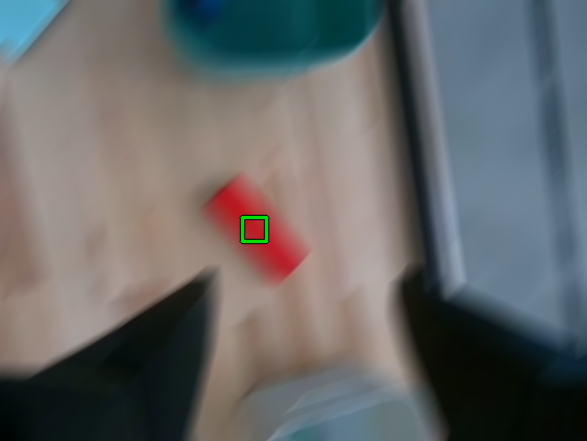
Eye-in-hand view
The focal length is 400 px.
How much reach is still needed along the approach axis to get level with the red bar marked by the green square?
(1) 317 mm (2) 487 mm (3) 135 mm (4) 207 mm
4
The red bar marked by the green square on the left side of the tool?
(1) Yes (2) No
1
